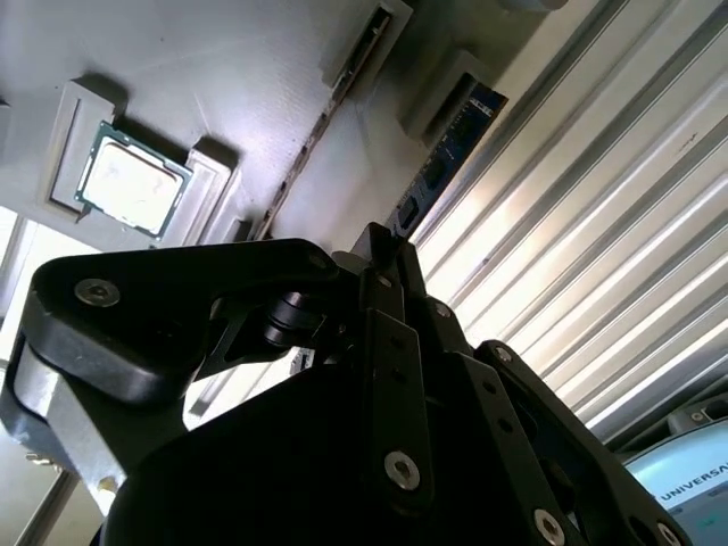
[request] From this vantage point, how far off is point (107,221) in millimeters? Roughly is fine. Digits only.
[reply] 196
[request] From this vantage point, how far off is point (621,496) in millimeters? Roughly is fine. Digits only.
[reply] 81
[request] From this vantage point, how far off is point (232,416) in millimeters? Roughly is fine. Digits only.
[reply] 70
